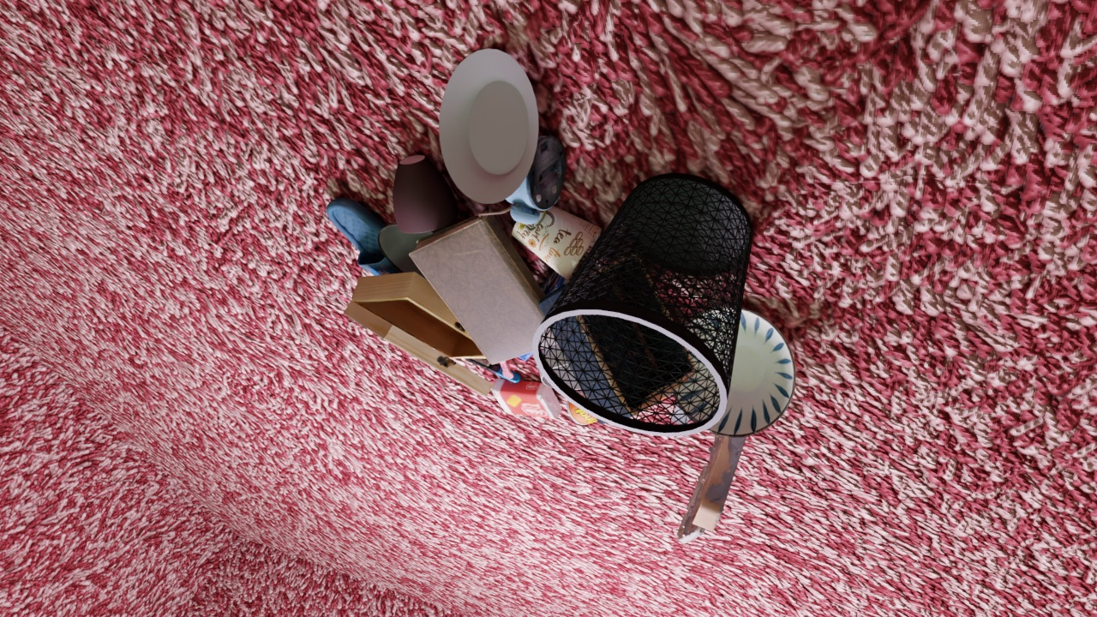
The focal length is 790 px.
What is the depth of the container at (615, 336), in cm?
103.8
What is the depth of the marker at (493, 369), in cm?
142.3
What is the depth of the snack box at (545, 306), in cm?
119.5
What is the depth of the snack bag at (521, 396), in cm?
144.3
